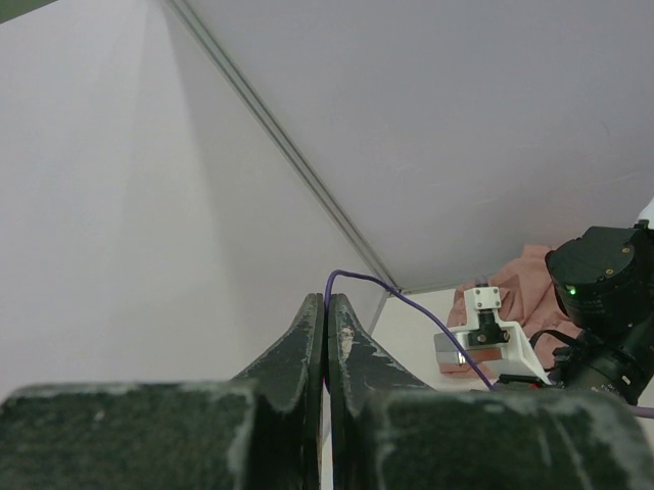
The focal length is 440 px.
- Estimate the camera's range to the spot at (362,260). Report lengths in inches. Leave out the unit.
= 47.2
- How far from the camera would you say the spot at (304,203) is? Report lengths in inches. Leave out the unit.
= 42.4
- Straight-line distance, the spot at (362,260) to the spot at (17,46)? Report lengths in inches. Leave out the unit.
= 33.3
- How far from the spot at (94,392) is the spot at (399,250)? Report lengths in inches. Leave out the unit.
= 44.8
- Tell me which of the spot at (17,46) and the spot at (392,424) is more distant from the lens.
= spot at (17,46)
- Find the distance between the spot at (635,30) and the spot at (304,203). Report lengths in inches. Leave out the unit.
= 27.8
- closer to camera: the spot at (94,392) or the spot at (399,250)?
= spot at (94,392)
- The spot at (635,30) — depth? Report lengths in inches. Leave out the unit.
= 25.3
